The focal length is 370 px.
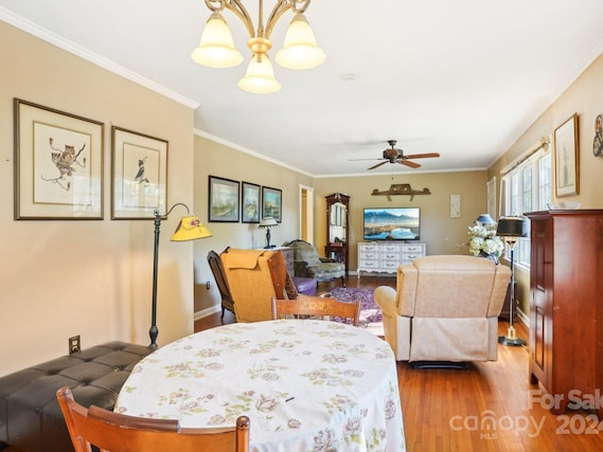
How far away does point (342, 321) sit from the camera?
4.15 meters

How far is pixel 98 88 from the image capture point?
266 cm

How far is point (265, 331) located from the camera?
168 cm

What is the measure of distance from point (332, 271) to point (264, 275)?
318 cm

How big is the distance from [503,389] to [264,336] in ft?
7.14

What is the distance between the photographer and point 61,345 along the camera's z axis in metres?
2.41

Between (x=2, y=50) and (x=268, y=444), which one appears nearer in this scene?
(x=268, y=444)

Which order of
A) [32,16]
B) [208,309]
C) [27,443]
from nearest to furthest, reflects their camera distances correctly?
1. [27,443]
2. [32,16]
3. [208,309]

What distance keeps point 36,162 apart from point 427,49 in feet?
8.63

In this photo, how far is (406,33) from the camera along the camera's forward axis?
2321 millimetres

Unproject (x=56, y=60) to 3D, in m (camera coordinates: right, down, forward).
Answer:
(-1.59, -1.07, 2.38)

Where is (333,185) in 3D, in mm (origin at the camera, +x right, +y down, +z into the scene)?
(777, -988, 9087)

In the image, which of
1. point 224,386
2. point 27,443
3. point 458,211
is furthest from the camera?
point 458,211

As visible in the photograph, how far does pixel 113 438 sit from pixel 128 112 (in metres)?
2.71

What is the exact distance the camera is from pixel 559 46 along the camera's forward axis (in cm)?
250

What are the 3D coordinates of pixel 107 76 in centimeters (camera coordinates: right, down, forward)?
(-144, -111, 274)

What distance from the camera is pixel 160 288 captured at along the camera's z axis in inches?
126

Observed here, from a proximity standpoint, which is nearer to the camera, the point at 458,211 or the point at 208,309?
the point at 208,309

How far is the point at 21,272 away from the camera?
2.18m

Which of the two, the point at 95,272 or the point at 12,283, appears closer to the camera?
the point at 12,283

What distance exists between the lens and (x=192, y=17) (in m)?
2.15

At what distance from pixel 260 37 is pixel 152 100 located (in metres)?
2.01

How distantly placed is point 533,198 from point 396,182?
4291mm
